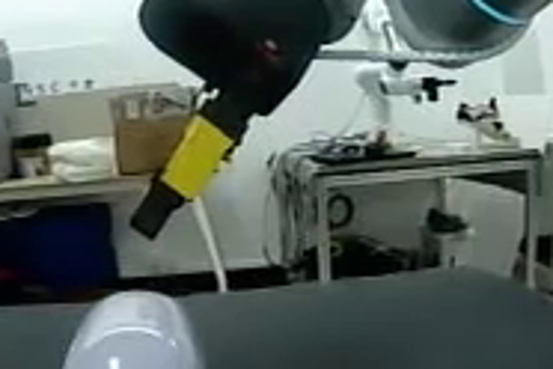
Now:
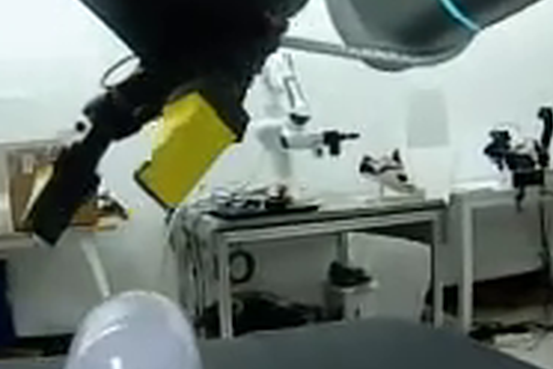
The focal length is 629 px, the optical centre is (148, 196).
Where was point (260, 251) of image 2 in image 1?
[359, 195]
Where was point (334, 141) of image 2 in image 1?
[432, 87]
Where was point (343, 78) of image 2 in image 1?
hidden
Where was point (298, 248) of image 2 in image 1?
[397, 193]
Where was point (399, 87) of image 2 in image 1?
hidden
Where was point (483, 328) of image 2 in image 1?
out of view
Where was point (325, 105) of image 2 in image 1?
hidden
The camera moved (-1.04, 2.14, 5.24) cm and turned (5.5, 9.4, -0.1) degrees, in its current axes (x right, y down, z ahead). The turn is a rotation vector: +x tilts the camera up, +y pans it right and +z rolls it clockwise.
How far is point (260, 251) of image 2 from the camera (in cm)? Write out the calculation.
Same point in image 1: (359, 195)
Lens distortion: too large to triangulate
Depth ≈ 316.3 cm
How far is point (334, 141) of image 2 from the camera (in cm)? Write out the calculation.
Same point in image 1: (432, 87)
Lens distortion: too large to triangulate
Depth ≈ 265.1 cm
